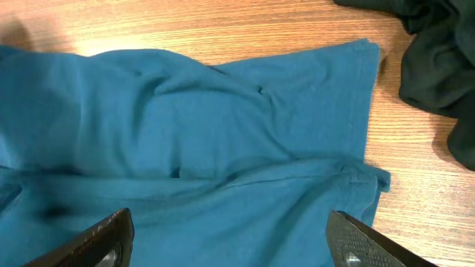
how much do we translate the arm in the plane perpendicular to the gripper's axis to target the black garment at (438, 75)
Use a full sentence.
Before approaching the black garment, the arm must first move 0.197 m right and 0.026 m up.
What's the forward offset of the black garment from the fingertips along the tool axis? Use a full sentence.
Measured along the approach axis, the fingertips are short of the black garment by 0.165 m.
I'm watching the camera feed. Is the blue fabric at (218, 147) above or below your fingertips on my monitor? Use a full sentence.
In the picture, the blue fabric at (218, 147) is above the fingertips.
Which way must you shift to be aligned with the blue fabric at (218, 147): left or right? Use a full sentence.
To grasp the blue fabric, the jaws have to slide left.
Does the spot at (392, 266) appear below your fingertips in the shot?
Yes.
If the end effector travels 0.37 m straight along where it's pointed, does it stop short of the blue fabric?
no
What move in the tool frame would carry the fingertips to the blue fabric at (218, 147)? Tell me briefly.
It's 0.021 m left, 0.068 m down and 0.188 m forward.
